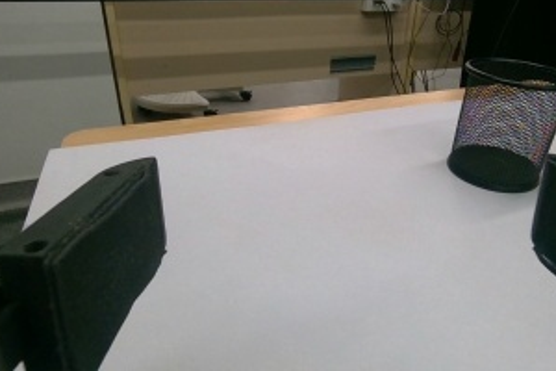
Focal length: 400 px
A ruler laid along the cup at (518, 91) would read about 124 mm.
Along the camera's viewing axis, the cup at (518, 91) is 314 mm out.
